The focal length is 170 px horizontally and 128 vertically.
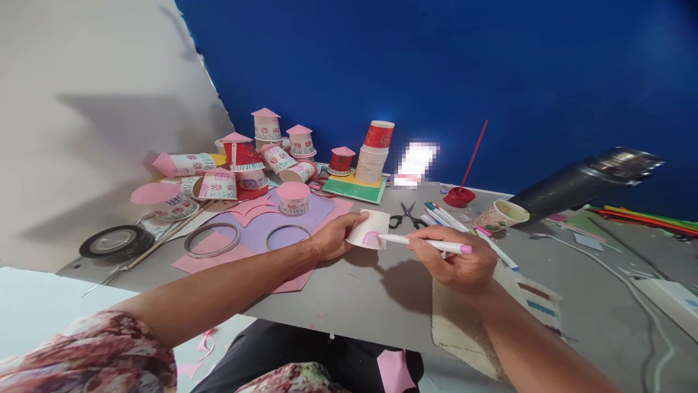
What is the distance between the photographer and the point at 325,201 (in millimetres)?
416

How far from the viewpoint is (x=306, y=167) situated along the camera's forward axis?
1.428 feet

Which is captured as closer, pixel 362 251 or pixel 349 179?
pixel 362 251

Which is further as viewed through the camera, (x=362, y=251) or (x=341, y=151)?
(x=341, y=151)

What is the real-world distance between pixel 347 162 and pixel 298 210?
0.741ft

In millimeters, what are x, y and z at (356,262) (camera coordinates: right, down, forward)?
(25, 155, 317)

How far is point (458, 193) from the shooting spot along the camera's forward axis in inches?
18.35

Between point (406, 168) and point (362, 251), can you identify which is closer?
point (362, 251)

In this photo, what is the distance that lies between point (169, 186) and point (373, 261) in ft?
1.31

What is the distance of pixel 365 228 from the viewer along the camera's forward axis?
0.27 meters

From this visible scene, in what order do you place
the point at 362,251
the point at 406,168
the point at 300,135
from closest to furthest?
the point at 362,251 < the point at 300,135 < the point at 406,168

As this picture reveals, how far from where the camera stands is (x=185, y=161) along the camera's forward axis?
1.119 ft

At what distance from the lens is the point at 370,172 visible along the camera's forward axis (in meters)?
0.46

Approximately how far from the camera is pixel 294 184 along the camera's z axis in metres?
0.36

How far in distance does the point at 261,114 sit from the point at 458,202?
56.8 centimetres

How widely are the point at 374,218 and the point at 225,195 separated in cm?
29.6

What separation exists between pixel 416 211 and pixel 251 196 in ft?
1.32

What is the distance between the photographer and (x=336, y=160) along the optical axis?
0.48 meters

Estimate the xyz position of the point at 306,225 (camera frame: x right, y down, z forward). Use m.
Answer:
(-0.075, 0.075, 0.361)

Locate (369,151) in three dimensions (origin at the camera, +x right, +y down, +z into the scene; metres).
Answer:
(0.065, -0.153, 0.431)

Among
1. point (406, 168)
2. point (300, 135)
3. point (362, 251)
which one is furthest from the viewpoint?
point (406, 168)

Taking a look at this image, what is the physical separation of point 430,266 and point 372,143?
1.154 ft

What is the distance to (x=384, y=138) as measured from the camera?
0.40 m
